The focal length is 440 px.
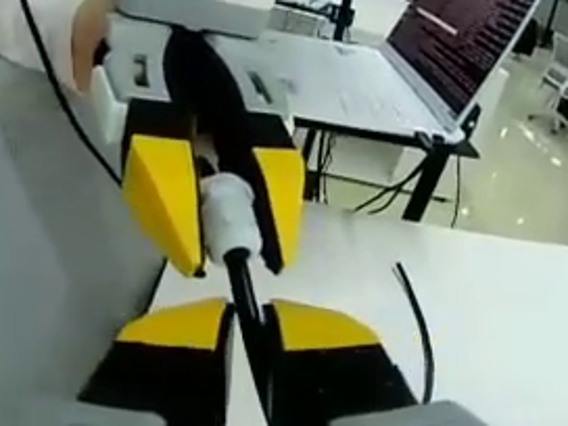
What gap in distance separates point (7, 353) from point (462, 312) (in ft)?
1.49

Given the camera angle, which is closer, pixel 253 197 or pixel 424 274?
pixel 253 197

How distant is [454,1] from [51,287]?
638 millimetres

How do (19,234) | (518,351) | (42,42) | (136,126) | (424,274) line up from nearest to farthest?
(136,126) → (42,42) → (19,234) → (518,351) → (424,274)

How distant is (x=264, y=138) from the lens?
0.16 metres

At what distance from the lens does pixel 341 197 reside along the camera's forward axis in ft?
6.39

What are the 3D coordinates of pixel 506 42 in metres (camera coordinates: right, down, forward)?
(0.269, -0.186, 0.447)

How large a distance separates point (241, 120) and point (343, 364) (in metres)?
0.11

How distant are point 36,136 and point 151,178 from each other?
0.650ft

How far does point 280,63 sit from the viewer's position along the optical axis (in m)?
0.60

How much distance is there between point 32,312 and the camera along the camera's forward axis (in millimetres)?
270

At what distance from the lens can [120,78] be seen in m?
0.15

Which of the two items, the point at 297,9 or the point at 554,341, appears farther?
the point at 297,9

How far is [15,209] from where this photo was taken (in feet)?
0.84

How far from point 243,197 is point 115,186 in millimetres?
265

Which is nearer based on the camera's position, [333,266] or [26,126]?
[26,126]

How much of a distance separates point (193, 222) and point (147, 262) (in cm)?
31.4

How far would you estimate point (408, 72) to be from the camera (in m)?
0.65

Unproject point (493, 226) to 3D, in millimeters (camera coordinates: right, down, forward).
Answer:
(1117, 122, 2184)

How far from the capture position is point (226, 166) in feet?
0.55

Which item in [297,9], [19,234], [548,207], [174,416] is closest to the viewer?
[174,416]

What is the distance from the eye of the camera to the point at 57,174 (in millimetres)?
297

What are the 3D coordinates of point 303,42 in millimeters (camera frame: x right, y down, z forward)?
(36, -286, 705)
